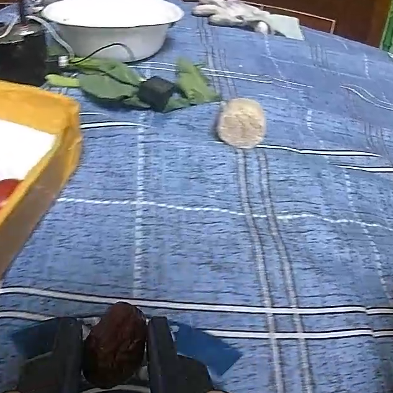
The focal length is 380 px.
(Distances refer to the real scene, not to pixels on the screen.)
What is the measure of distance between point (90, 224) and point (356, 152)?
0.24 m

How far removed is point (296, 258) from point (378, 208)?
10.3 cm

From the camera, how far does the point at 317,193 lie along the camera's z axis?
0.881 feet

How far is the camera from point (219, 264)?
0.21 metres

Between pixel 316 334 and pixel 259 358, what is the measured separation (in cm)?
3.6

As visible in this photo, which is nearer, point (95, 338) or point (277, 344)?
point (95, 338)

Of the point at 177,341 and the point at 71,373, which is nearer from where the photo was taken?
the point at 71,373

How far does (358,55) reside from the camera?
1.776 ft

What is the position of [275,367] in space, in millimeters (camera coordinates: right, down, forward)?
(41, 79, 168)

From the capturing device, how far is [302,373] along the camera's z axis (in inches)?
6.59

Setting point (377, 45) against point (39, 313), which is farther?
point (377, 45)

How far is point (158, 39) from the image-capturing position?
0.38 metres

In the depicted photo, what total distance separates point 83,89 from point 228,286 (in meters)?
0.21

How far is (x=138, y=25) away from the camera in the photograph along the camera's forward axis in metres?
0.34

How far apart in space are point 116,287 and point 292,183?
0.15 m

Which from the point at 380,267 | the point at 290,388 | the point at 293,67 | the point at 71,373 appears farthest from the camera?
the point at 293,67

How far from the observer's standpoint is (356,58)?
0.53m

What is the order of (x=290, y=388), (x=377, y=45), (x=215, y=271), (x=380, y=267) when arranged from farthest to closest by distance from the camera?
(x=377, y=45)
(x=380, y=267)
(x=215, y=271)
(x=290, y=388)

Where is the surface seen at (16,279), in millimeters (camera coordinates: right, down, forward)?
(-91, 42, 177)

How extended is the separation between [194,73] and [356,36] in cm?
77.1

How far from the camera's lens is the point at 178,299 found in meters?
0.19

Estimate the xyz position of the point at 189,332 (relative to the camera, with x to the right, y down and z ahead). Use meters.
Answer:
(-0.002, 0.064, 0.174)

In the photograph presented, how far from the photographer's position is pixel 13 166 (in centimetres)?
23.7
